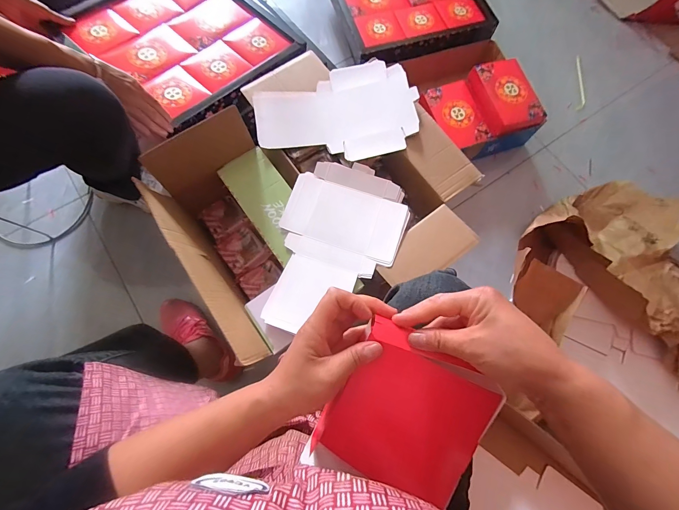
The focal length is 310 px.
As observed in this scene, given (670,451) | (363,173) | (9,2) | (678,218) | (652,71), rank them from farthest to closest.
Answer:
(652,71)
(678,218)
(9,2)
(363,173)
(670,451)

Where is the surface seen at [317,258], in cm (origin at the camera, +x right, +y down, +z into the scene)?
(-4.3, 0.8, 60.4)

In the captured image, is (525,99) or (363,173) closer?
(363,173)

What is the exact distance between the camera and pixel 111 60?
724 millimetres

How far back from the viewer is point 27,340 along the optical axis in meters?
0.78

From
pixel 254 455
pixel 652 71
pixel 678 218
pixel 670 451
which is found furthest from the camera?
pixel 652 71

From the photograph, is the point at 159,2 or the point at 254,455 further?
the point at 159,2

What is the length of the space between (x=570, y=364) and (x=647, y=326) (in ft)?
2.33

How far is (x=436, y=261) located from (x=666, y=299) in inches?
23.59

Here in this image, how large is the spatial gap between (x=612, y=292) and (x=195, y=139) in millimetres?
973

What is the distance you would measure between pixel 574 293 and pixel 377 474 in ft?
1.98

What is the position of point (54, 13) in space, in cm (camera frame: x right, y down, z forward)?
(-68.3, -57.8, 73.8)

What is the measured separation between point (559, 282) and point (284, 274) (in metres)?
0.57

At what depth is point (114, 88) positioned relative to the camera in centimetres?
56.3

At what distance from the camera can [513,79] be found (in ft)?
2.70

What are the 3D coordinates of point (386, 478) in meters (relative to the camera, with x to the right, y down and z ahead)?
(0.045, 0.215, 0.298)

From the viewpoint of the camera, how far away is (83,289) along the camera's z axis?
81.5 centimetres

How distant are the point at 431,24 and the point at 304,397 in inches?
43.56

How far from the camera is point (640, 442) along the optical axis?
20.0 centimetres

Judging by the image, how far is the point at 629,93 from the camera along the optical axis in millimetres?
1024

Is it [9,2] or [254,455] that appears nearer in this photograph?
[254,455]

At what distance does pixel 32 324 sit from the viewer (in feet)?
2.61

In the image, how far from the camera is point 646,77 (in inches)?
41.01
